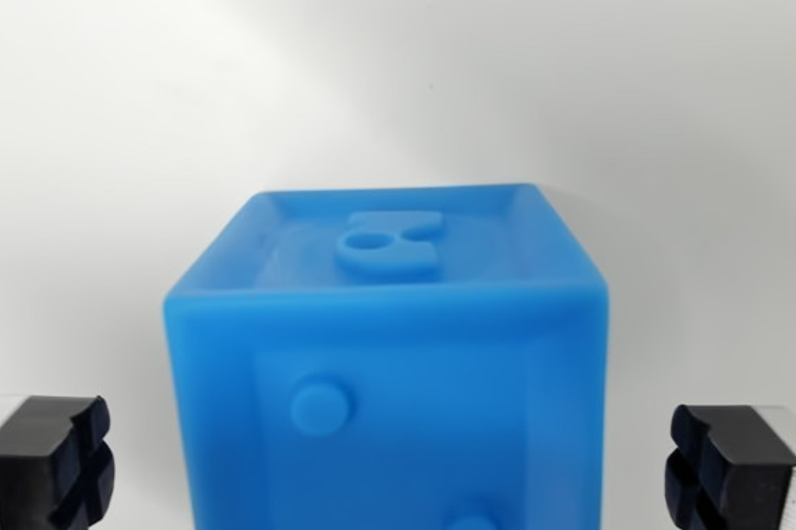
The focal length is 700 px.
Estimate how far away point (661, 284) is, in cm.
13.9
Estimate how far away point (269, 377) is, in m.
0.09
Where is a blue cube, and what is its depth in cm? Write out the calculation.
Pixel: (388, 354)
Opposite edges: (174, 375), (604, 375)
Apparent span = 604 - 174 = 430 px
Actual span ≈ 5.5 cm
Distance = focal length * actual span / apparent span = 700 * 5.5 / 430 = 9.0 cm
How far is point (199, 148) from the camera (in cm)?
13.3
